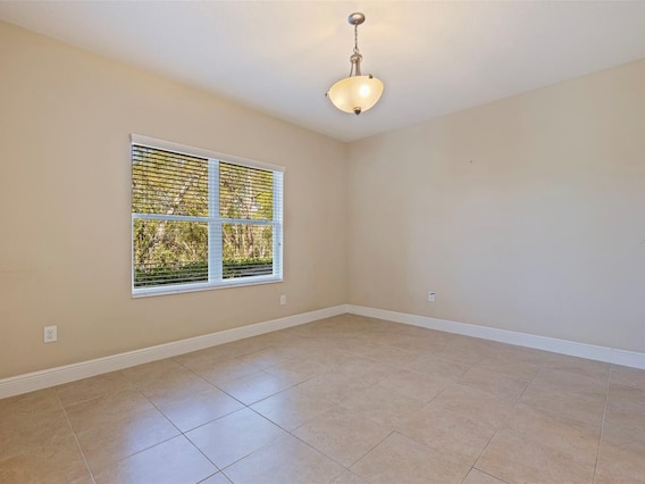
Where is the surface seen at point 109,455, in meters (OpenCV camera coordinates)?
(-1.11, 1.11, 1.67)

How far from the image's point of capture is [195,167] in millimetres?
3340

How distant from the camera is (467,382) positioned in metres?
2.57

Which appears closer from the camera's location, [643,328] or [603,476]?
[603,476]

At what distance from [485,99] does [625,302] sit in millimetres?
2400

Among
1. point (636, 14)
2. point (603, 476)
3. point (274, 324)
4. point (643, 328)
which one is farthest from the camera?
point (274, 324)

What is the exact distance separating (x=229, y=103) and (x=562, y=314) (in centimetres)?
411

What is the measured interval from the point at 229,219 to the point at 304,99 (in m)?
1.57

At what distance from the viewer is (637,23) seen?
235cm

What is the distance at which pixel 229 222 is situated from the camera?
3.65 metres

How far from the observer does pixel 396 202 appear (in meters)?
4.54

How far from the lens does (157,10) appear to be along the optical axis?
217cm

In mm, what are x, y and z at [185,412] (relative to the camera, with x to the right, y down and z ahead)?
(-892, 1111, 2083)

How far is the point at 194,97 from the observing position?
10.8ft

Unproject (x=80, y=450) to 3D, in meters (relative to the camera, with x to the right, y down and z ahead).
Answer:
(-1.30, 1.11, 1.70)

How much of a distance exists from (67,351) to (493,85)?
454 cm

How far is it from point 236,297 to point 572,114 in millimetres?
3931

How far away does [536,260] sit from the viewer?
11.1 feet

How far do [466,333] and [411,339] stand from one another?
702 mm

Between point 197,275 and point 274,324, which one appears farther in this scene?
point 274,324

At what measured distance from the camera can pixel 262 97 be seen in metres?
3.47

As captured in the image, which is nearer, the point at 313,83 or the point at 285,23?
the point at 285,23

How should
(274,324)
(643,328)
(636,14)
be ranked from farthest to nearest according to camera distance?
(274,324) → (643,328) → (636,14)
